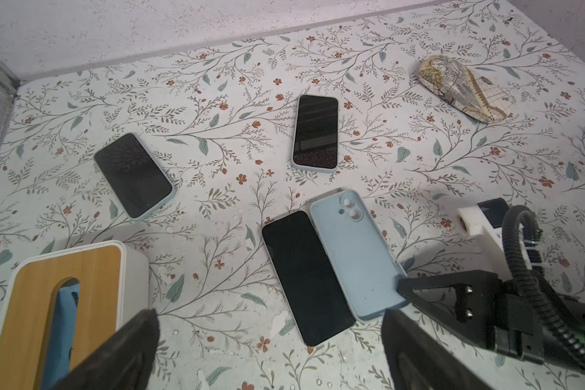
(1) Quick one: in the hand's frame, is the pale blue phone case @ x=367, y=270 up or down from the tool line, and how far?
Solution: down: 138 mm
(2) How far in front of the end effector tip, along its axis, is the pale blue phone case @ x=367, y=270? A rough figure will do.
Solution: about 162 mm
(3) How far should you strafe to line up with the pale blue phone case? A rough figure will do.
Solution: right: 118 mm
